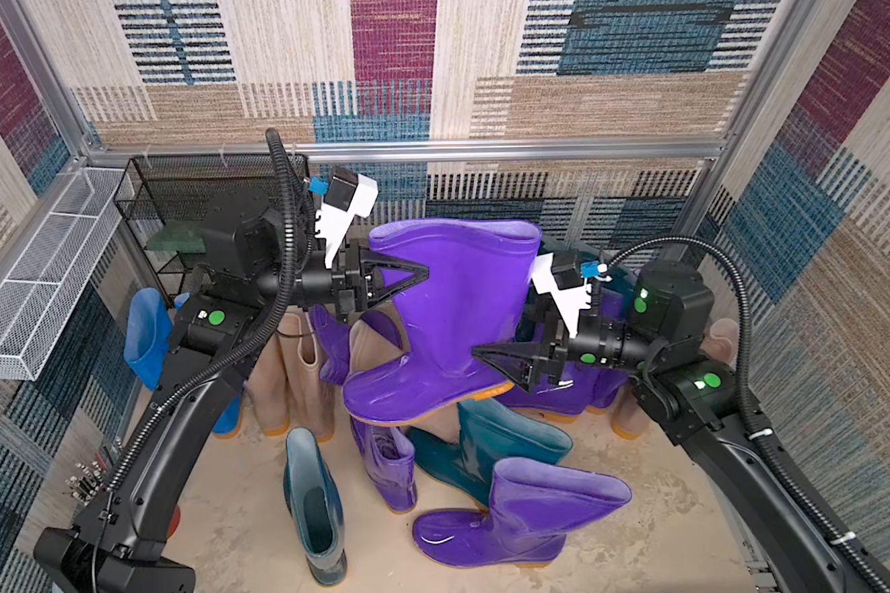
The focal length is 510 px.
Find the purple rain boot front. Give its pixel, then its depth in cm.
(550, 494), 64.2 cm
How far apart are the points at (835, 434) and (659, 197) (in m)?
0.55
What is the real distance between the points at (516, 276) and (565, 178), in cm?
64.5
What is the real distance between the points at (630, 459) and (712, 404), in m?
0.53
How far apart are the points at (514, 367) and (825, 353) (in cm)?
55.5
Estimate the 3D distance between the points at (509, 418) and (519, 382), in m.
0.16
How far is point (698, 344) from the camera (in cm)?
51.2
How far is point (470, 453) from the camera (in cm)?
81.8
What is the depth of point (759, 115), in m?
0.90
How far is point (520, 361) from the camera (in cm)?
54.7
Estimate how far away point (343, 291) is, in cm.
50.5
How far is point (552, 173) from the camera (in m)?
1.03
